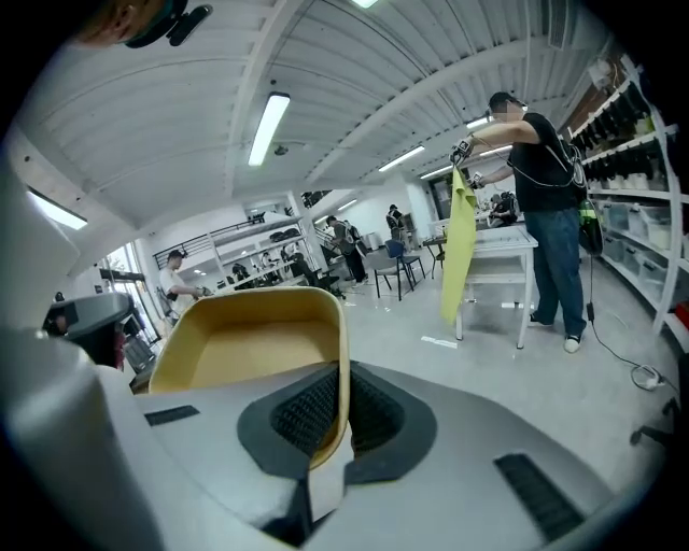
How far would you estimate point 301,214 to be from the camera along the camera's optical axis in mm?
3667

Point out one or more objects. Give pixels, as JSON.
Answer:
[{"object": "person", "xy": [544, 172]}, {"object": "container", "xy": [259, 345]}]

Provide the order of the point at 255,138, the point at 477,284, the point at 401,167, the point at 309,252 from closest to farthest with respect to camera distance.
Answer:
the point at 255,138 → the point at 477,284 → the point at 309,252 → the point at 401,167

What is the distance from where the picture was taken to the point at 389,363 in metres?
1.26

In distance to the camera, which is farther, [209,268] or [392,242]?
[209,268]

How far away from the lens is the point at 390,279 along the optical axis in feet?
11.05

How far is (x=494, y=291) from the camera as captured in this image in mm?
1576

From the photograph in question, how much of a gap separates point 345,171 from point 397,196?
1912 millimetres

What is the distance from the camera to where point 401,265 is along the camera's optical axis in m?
2.67

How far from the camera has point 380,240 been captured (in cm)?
546.8

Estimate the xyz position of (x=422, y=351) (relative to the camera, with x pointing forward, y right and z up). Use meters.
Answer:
(1.251, 0.679, -0.640)

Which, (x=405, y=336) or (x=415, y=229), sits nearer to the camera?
(x=405, y=336)

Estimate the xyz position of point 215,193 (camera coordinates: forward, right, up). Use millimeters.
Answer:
(2543, -2593, 1710)

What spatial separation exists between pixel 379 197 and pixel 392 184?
23.74 inches

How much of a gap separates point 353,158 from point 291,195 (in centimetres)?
173.1

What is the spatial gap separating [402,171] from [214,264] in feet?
27.83

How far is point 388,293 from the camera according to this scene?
2.71 m

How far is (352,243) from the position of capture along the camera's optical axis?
3344 mm
